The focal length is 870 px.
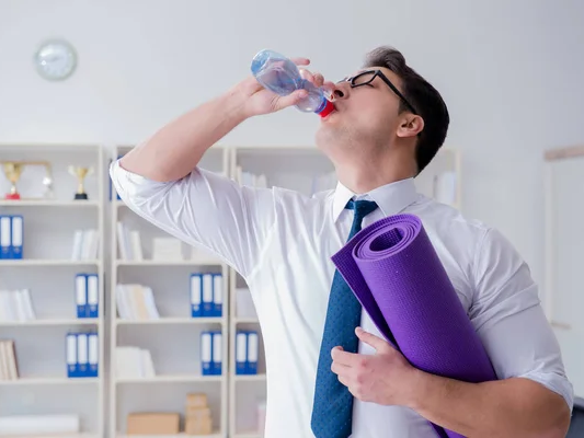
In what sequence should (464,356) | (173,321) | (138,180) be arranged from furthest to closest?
(173,321) → (138,180) → (464,356)

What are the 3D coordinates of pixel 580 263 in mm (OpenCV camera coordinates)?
(1575, 243, 4774)

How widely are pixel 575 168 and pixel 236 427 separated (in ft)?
7.82

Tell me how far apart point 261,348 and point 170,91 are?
154cm

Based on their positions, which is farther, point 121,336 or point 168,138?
point 121,336

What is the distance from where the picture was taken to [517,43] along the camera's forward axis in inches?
202

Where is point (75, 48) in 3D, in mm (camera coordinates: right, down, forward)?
(-1199, -941, 4837)

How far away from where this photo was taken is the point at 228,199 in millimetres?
1565

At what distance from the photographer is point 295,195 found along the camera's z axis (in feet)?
5.36

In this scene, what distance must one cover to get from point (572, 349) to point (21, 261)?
302 cm

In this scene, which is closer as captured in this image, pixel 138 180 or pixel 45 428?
pixel 138 180

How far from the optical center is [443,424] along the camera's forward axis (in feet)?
4.25

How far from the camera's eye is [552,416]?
133 centimetres

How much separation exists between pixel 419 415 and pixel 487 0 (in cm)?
411

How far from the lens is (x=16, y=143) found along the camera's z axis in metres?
4.61

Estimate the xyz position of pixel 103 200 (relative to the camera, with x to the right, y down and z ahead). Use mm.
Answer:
(-1020, -98, 4739)

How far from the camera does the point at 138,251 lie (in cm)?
468

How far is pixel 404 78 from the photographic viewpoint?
1685 millimetres

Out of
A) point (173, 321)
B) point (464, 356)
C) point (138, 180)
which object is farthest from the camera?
point (173, 321)

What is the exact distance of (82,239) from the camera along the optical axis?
4.67 m

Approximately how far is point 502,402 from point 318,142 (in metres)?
0.59

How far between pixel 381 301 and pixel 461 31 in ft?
13.5
